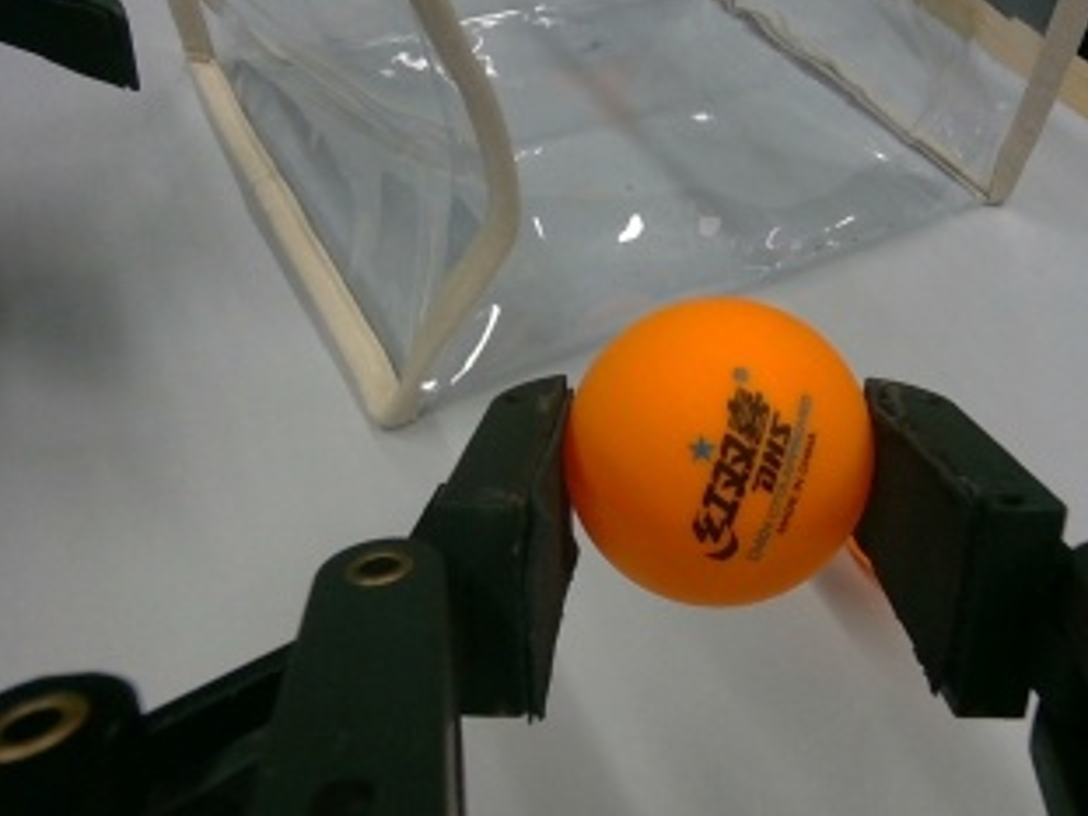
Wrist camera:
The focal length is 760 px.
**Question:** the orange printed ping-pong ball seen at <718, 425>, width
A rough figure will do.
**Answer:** 3 cm

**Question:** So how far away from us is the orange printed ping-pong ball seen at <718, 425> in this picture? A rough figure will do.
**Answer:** 7 cm

